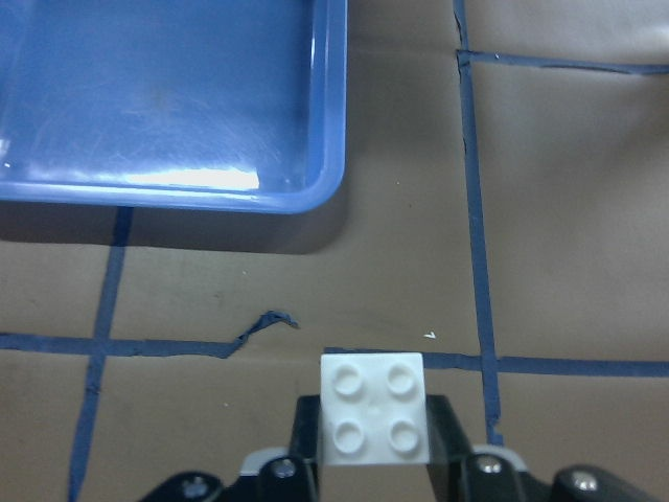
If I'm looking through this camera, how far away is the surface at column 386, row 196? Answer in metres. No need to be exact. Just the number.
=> 0.34
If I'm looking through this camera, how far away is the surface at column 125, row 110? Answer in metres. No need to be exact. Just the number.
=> 0.35
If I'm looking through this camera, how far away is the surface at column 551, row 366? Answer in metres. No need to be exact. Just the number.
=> 0.30
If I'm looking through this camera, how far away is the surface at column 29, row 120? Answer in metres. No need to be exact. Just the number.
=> 0.34
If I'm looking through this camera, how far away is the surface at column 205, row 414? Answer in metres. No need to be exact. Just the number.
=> 0.28
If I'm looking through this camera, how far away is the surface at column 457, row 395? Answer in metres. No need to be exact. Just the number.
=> 0.29
